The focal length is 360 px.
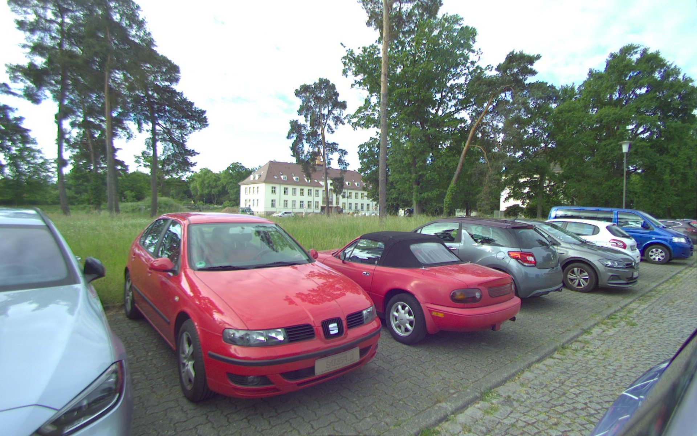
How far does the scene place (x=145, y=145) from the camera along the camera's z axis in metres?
39.3

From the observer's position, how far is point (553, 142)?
50177mm

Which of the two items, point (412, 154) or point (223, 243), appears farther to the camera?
point (412, 154)

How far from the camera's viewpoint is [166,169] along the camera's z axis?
44.1 metres

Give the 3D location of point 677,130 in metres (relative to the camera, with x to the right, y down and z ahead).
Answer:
(50.37, -12.05, 54.39)

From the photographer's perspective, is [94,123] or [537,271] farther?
[94,123]

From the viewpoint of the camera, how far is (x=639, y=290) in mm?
7743

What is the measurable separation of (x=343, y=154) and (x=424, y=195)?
1674cm

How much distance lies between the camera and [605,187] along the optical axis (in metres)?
53.1

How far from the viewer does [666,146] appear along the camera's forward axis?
5390 cm

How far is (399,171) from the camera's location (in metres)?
47.9

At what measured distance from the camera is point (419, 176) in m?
47.5

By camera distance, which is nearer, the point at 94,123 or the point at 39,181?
the point at 94,123

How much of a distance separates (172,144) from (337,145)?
78.1 feet

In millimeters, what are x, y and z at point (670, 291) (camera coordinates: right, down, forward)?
(7045, 1617, 7766)

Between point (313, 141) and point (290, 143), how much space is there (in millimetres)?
3388

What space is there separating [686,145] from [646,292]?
187 ft

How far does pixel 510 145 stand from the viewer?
42.4m

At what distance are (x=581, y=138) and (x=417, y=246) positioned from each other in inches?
2091

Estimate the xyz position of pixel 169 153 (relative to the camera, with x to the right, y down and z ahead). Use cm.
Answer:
(-2156, -717, 4454)

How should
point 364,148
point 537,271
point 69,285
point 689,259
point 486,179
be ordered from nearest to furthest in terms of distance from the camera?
1. point 69,285
2. point 537,271
3. point 689,259
4. point 486,179
5. point 364,148

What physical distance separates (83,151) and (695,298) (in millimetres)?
56564

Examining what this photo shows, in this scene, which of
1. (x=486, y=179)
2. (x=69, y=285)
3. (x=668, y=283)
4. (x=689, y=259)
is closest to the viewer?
(x=69, y=285)
